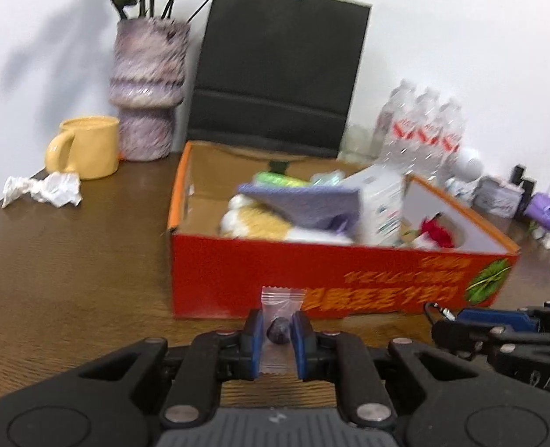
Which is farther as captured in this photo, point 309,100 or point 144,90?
point 309,100

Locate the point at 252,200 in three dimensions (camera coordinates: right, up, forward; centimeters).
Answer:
(-2.0, 2.1, 29.4)

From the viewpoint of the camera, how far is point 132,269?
0.848 ft

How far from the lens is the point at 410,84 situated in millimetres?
576

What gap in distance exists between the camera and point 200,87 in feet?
1.540

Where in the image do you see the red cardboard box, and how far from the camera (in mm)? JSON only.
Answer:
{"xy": [324, 277], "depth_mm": 220}

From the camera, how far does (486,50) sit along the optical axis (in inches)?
22.57

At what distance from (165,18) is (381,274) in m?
0.473

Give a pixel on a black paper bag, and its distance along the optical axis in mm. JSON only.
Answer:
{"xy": [281, 71], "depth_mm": 477}

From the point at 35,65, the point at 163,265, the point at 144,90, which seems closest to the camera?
the point at 163,265

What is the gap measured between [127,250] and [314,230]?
0.170m

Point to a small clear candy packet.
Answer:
(281,310)

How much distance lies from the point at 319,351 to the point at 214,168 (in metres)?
0.333

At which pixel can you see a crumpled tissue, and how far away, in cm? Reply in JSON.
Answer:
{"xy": [44, 189], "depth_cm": 32.6}

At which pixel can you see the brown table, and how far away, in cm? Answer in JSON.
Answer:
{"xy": [62, 251], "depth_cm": 25.8}

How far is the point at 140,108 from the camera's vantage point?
18.70 inches

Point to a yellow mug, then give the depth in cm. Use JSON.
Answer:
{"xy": [88, 150], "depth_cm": 39.3}

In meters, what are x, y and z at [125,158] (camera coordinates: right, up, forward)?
(-0.252, 0.112, 0.506)

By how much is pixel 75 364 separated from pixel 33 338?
4.1cm

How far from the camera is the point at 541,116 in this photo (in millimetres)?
656

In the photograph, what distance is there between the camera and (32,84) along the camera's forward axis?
0.509m

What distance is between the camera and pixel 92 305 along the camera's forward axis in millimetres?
210

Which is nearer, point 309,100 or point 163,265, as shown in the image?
point 163,265
